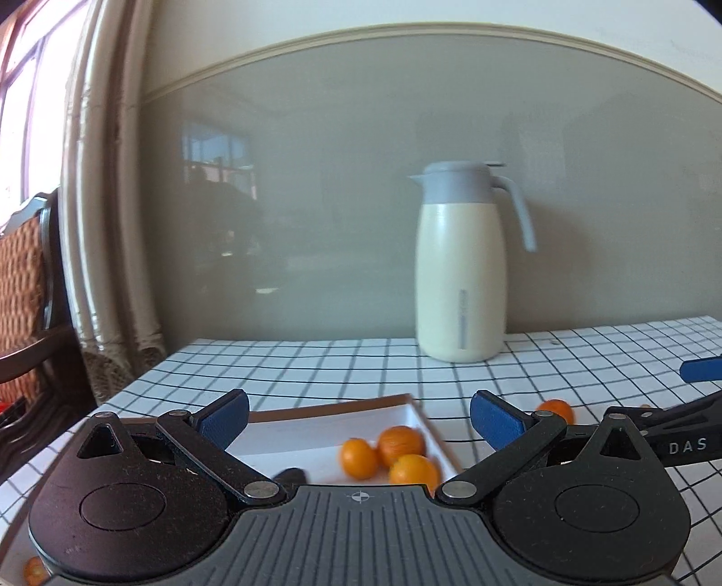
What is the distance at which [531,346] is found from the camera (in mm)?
487

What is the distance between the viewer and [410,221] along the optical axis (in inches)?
21.52

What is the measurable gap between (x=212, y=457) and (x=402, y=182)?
0.535 meters

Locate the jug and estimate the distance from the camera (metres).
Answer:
(460, 288), 0.426 metres

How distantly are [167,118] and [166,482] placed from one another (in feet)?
2.523

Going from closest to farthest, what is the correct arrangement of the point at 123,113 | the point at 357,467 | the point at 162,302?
1. the point at 357,467
2. the point at 123,113
3. the point at 162,302

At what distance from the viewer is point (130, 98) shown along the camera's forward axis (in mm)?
462

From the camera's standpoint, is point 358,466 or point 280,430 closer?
point 358,466

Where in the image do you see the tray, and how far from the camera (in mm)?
(419,417), 275 mm

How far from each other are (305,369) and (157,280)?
427 mm

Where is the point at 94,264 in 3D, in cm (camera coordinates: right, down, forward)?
(-50.8, -9.0, 49.2)

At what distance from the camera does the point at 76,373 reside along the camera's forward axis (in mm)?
555

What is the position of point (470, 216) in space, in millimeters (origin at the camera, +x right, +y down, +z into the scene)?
(142, -123, 410)

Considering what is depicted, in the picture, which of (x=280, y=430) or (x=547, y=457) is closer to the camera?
(x=547, y=457)

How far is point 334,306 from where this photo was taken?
1.972ft

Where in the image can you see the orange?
(556, 409)

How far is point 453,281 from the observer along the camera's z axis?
0.428 meters

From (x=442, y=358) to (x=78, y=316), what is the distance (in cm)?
69.4

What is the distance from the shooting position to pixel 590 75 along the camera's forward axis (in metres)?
0.414

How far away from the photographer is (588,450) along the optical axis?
6.6cm
